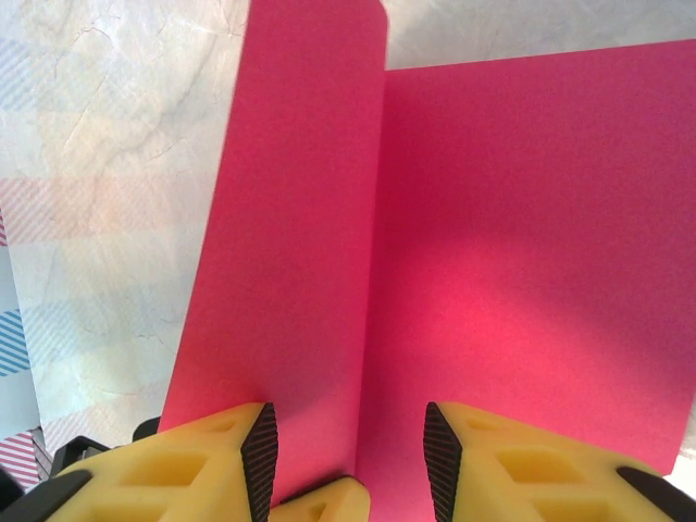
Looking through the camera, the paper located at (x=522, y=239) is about 11 cm away.
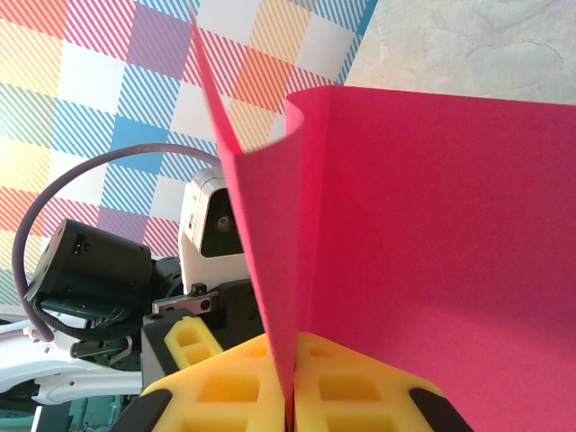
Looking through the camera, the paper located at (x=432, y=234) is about 16 cm away.
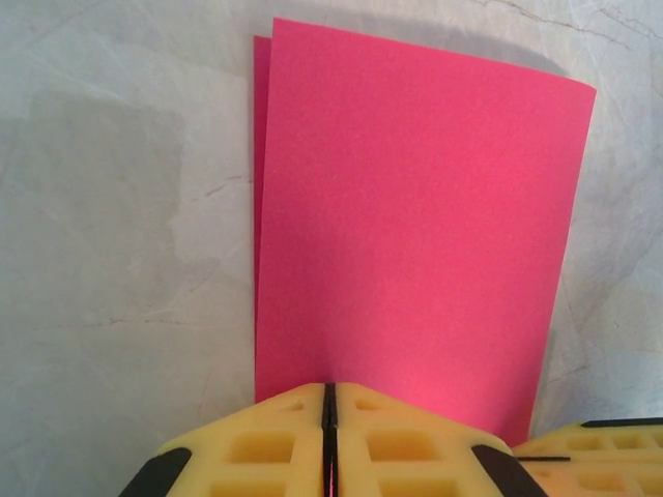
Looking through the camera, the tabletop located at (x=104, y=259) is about 7 cm away.
